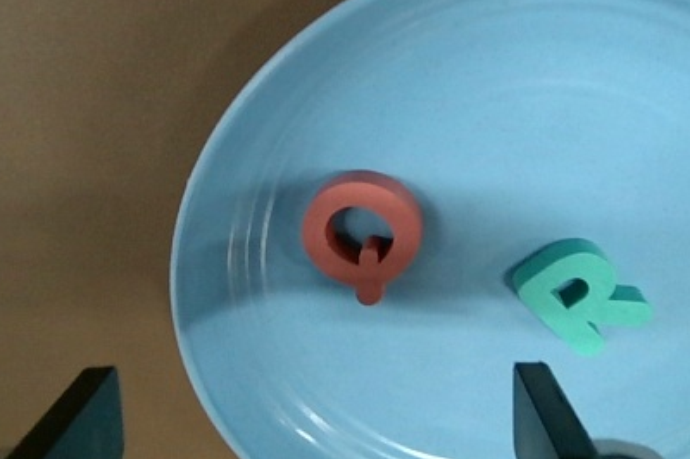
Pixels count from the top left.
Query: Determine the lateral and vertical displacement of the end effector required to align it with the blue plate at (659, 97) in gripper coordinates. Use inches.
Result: Right 3.4 in and up 2.6 in
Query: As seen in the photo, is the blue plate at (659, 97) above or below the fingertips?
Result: Above
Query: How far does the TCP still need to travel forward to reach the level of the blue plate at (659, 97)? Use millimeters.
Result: About 10 mm
